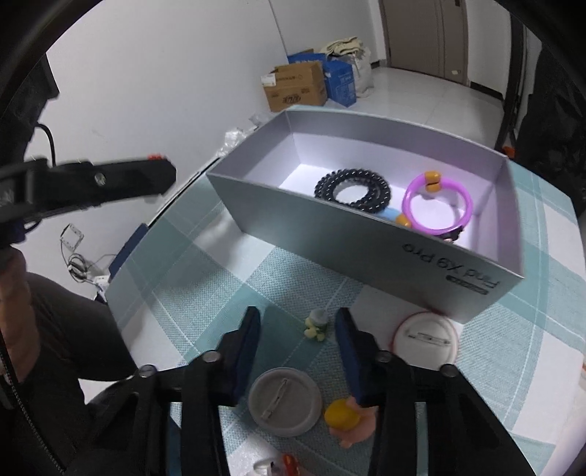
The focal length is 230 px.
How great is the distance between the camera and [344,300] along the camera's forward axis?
13.2 cm

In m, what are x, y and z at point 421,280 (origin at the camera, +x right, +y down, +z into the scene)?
(0.059, 0.012, 0.097)

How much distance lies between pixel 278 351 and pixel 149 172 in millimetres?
116

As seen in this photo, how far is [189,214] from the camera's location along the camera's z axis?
0.208m

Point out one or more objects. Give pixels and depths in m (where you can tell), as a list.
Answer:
- grey open box [330,234]: 0.111 m
- small yellow-grey trinket [317,326]: 0.120 m
- white pin badge [427,339]: 0.105 m
- purple ring bracelet [436,205]
- grey pin badge [284,401]: 0.104 m

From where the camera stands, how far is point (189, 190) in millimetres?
232

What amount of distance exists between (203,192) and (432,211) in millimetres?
219

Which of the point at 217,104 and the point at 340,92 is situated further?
the point at 340,92

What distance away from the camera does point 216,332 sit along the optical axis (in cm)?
13.7

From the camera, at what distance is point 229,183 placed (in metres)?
0.124

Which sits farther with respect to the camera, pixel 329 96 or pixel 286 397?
pixel 329 96

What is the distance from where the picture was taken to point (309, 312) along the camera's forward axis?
133 mm

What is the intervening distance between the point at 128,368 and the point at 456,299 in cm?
23.4

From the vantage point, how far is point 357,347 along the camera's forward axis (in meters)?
0.082

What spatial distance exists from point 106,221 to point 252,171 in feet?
2.844

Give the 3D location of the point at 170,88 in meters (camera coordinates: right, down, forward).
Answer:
(-0.496, -0.645, 0.593)

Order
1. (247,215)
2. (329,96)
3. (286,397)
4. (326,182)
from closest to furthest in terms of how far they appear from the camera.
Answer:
(286,397)
(247,215)
(326,182)
(329,96)

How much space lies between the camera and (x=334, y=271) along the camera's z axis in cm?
14.4
